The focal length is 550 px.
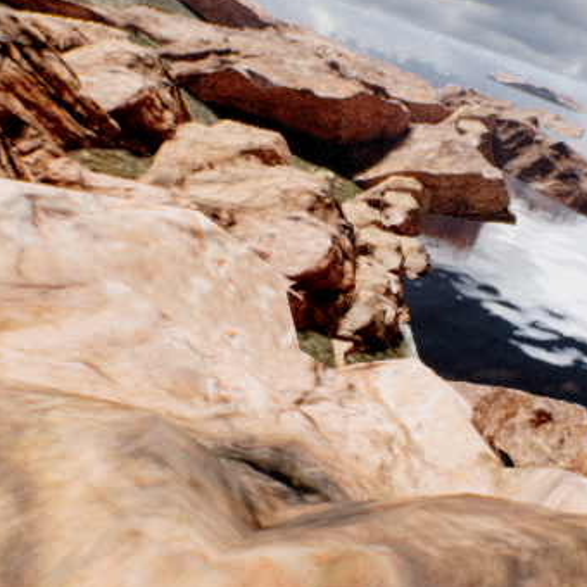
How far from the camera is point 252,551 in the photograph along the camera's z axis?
4.39 meters

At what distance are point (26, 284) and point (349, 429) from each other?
6.91m

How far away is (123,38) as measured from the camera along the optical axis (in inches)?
2939

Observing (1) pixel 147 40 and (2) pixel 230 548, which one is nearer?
(2) pixel 230 548

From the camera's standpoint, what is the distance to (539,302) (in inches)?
2469

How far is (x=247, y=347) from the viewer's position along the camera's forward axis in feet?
48.1

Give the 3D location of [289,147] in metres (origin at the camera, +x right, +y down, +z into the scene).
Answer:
(0.00, -19.88, 77.32)

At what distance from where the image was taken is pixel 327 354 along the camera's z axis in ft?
136

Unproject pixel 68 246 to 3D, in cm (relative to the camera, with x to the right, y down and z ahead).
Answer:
(-463, -98, 1272)

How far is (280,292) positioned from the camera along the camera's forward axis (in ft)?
57.7

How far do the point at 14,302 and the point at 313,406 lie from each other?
19.8 ft

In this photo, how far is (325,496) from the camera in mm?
8474

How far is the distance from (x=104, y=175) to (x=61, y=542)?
45301mm

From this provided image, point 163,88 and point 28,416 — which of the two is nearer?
point 28,416

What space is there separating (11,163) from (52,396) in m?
33.6

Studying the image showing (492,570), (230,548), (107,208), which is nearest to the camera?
(492,570)

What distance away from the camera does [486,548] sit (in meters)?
4.25

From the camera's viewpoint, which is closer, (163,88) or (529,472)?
(529,472)

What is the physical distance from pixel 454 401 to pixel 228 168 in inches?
1848

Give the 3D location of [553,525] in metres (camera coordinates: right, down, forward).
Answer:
(2.40, 2.15, 4.72)

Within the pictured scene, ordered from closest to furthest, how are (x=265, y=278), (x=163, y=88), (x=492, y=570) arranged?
1. (x=492, y=570)
2. (x=265, y=278)
3. (x=163, y=88)

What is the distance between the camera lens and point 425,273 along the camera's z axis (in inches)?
2444

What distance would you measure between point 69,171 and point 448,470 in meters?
40.1
